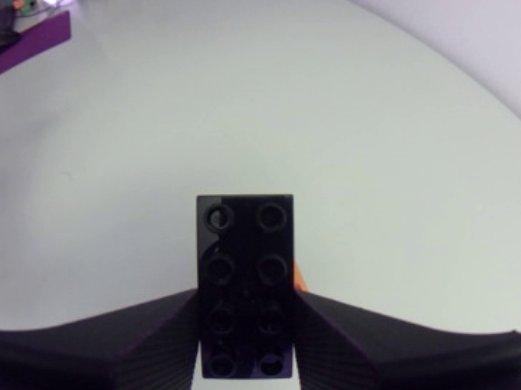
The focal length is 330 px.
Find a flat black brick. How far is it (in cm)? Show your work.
Pixel: (245, 281)
Edge pixels: (197, 288), (294, 286)
Span in the image = √((294 - 197)² + (288 - 286)²) = 97 px
Actual span ≈ 3.1 cm
Distance from the camera = focal length × actual span / span in the image = 330 × 3.1 / 97 = 10.5 cm
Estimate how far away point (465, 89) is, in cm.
37.0
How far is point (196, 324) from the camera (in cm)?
9.7
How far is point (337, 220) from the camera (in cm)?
25.4
